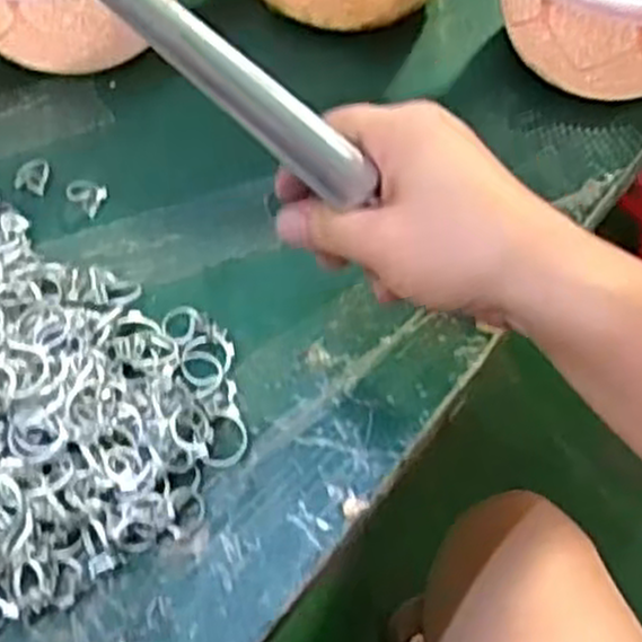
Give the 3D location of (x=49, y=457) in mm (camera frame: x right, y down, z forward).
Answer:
(-106, 53, 358)

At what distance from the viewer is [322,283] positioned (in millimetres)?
427

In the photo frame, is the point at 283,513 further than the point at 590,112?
No

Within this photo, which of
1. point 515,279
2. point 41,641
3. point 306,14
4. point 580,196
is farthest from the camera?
point 306,14

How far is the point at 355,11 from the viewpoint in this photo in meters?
0.482

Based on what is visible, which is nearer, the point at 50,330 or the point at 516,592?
the point at 50,330

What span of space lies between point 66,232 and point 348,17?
7.46 inches

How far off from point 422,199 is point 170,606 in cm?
18.5

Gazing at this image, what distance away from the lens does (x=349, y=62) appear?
49.9 cm

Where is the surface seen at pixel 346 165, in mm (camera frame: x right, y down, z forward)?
(10, -57, 327)

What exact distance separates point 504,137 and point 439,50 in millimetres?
71

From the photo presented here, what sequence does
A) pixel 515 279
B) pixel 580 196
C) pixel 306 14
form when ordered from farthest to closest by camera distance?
pixel 306 14, pixel 580 196, pixel 515 279

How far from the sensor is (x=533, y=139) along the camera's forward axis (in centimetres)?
46.8

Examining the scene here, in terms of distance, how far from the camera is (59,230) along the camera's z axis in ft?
1.474

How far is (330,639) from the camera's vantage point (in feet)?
3.392

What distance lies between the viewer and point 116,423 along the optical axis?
1.223 feet

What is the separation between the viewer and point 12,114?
491 millimetres

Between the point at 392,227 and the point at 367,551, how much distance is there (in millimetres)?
846

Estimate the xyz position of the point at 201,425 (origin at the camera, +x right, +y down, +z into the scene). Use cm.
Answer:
(-5.0, 4.4, 37.8)

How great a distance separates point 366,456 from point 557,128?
0.212m

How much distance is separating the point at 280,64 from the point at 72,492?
10.25 inches

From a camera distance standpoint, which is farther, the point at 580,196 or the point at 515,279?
the point at 580,196

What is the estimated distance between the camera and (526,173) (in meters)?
0.459
